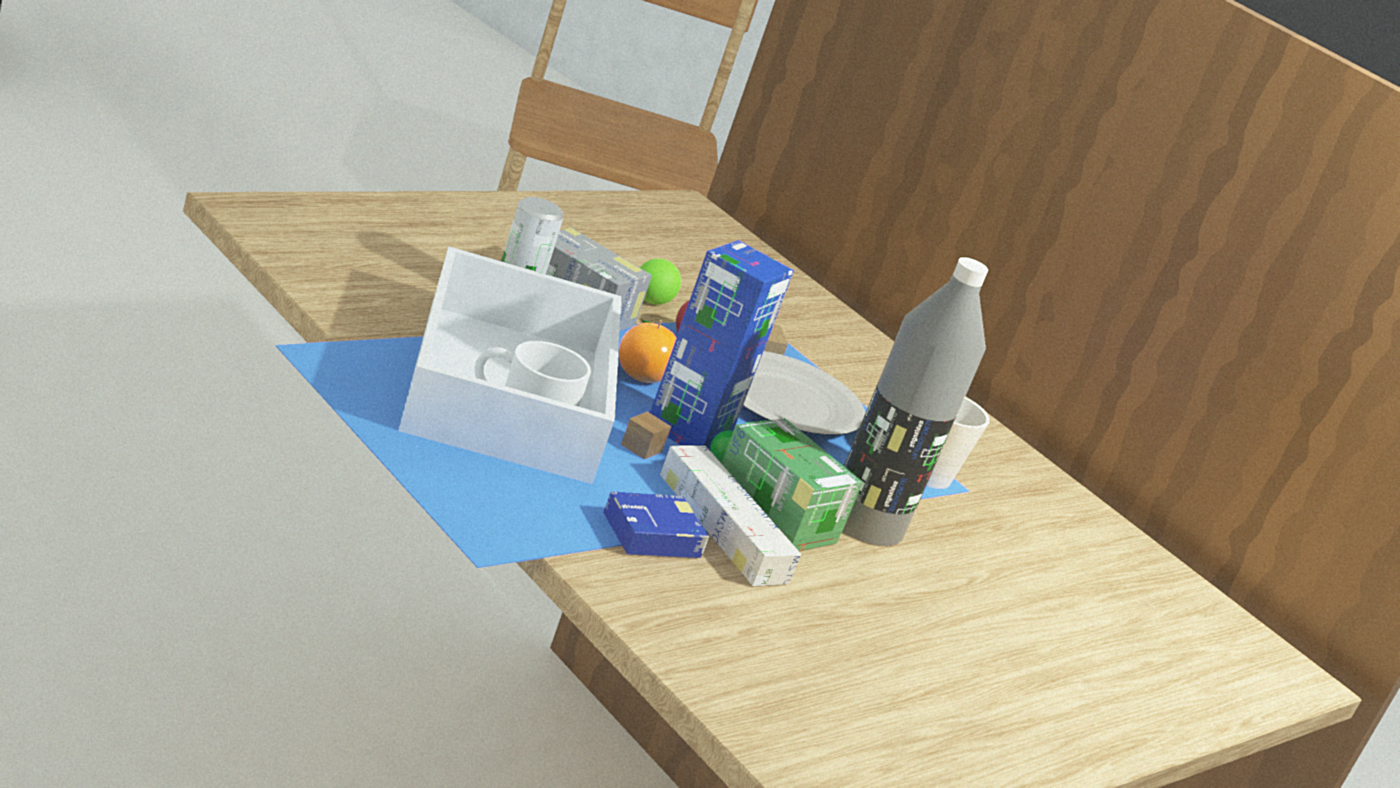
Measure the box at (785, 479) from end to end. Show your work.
Real size ≈ 14.7 cm
Opposite edges: (732, 435), (843, 527)
Apparent size = √((843 − 732)² + (527 − 435)²) = 144 px
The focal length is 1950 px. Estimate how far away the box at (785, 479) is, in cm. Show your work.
Depth = focal length × real size ÷ apparent size = 1950 × 14.7 ÷ 144 = 199.1 cm
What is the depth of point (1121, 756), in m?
1.832
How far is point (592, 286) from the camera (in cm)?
225.5
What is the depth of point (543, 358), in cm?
203.0
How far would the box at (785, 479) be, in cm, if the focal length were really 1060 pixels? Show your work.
Depth = focal length × real size ÷ apparent size = 1060 × 14.7 ÷ 144 = 108.2 cm
